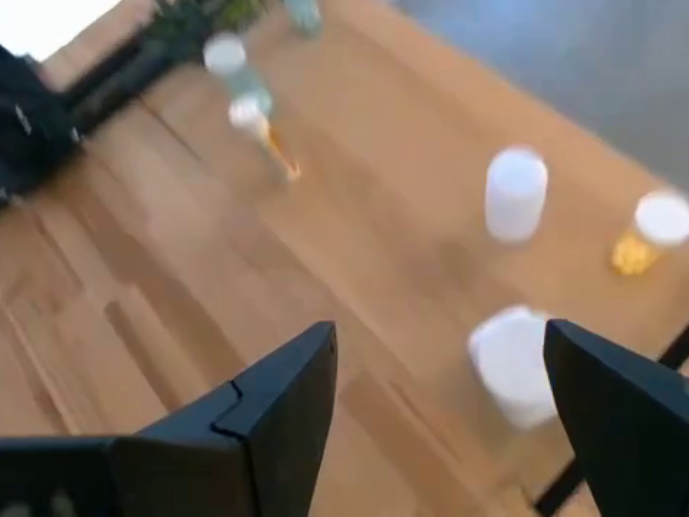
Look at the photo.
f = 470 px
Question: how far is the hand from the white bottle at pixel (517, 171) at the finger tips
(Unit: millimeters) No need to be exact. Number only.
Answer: 159

